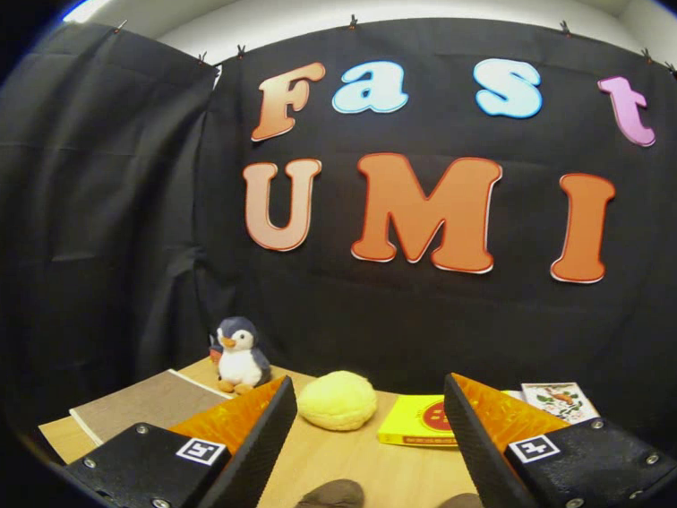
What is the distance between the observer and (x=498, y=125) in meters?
0.636

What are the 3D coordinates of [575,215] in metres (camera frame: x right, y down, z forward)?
(0.599, -0.120, 0.568)

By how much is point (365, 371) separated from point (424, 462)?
0.475m

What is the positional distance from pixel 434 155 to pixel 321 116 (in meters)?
0.413

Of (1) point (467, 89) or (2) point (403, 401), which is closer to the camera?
(2) point (403, 401)

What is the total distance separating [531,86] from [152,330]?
1.585m

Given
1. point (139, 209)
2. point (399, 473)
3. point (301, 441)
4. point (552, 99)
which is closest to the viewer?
point (399, 473)

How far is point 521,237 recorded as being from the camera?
2.095 ft

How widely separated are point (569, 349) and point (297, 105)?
4.085 feet

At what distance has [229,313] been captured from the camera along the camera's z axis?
1108 mm

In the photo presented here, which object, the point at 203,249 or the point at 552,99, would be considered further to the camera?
the point at 203,249

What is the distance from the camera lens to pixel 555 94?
543mm

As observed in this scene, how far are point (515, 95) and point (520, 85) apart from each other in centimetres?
5.1

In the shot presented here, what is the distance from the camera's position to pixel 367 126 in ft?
2.629

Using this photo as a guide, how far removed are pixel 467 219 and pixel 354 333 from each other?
0.505 m

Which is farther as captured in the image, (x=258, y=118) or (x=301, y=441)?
(x=258, y=118)

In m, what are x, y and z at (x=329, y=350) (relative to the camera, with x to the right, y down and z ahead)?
(-0.037, 0.360, 0.911)

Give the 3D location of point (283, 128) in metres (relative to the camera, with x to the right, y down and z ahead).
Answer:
(-0.206, -0.505, 0.942)

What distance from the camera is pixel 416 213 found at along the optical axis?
754mm

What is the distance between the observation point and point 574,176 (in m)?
0.557

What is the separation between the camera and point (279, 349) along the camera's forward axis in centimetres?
100.9

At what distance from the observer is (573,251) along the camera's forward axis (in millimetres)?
578

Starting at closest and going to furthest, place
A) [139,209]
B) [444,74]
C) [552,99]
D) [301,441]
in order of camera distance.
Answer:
[301,441]
[552,99]
[444,74]
[139,209]
